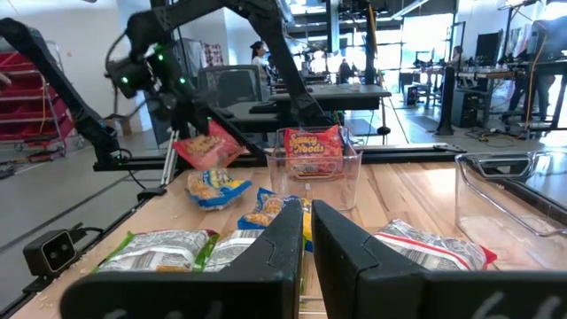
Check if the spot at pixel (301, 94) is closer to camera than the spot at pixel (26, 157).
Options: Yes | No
Yes
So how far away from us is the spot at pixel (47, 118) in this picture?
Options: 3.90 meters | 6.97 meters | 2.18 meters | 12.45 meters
3.90 meters
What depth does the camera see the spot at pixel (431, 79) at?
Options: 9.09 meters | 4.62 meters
4.62 meters
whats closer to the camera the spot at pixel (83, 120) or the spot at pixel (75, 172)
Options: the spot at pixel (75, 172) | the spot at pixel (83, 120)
the spot at pixel (83, 120)
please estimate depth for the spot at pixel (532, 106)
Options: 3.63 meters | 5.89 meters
3.63 meters
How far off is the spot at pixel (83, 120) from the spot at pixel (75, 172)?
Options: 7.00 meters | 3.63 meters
3.63 meters
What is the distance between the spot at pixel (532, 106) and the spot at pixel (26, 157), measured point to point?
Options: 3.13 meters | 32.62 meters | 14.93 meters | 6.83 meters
6.83 meters
